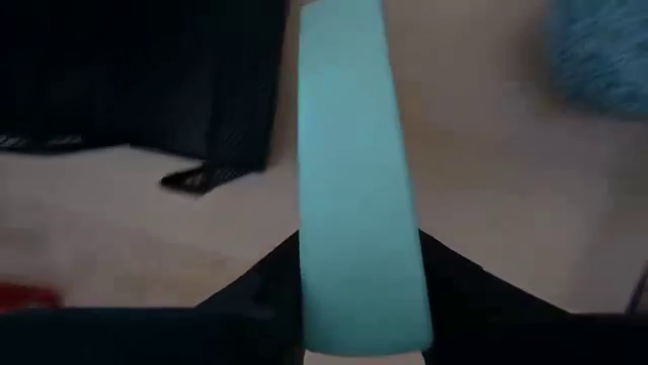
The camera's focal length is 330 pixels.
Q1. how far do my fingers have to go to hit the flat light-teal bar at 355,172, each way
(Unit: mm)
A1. left by 3, then up by 29, then back by 16

